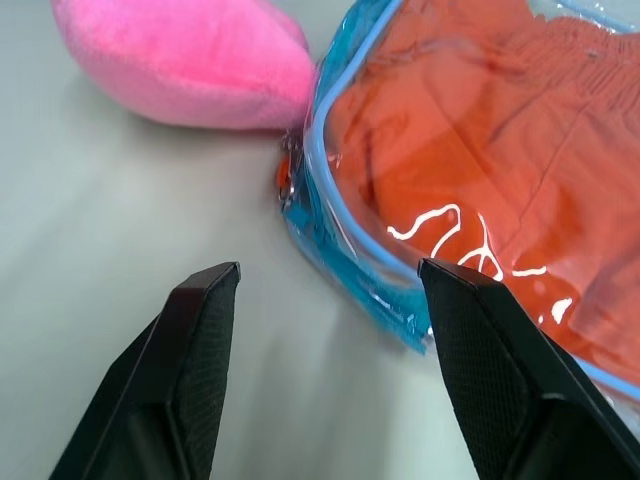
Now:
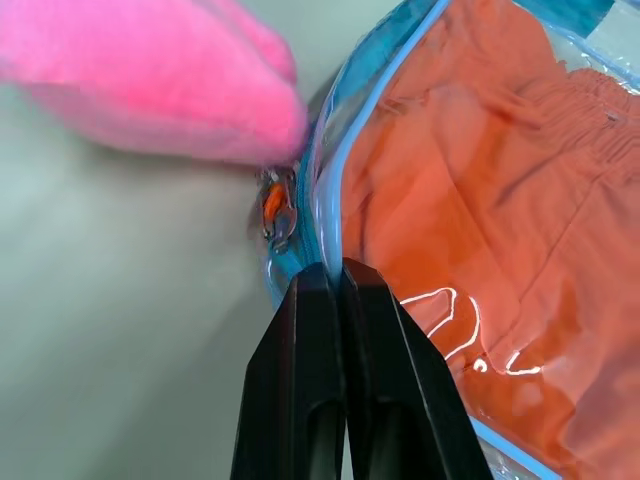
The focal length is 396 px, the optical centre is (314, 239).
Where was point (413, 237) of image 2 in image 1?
[426, 168]
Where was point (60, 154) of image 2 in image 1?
[101, 147]
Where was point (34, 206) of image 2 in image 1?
[85, 193]
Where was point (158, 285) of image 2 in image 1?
[201, 250]
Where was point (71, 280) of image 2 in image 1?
[124, 252]
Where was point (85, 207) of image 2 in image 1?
[128, 190]
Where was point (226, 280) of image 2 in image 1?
[260, 240]
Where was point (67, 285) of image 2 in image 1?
[122, 256]
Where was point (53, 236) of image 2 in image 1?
[104, 216]
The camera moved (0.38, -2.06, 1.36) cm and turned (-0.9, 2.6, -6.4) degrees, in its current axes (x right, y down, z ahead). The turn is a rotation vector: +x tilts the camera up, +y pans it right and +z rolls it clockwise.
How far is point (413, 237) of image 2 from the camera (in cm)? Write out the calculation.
In image 1: (426, 168)
Lens distortion: small
Without the rotation = (426, 168) rotated by (0.9, -2.6, 6.4) degrees = (415, 174)
Shift in y = 174 - 237 = -63 px
Pixels from centre = 174 - 239 = -65 px
Depth = (focal length * move down - pixels from centre * move ahead) / shift = (396 * (-2.06) - (-65) * 1.36) / (-63) = (-815.76 - (-88.4)) / (-63) = -727.36 / (-63) = 11.5 cm
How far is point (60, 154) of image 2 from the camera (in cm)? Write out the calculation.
In image 1: (101, 147)
Lens distortion: small
Without the rotation = (101, 147) rotated by (0.9, -2.6, 6.4) degrees = (89, 113)
Shift in y = 113 - 154 = -41 px
Pixels from centre = 113 - 239 = -126 px
Depth = (focal length * move down - pixels from centre * move ahead) / shift = (396 * (-2.06) - (-126) * 1.36) / (-41) = (-815.76 - (-171.36)) / (-41) = -644.4 / (-41) = 15.7 cm
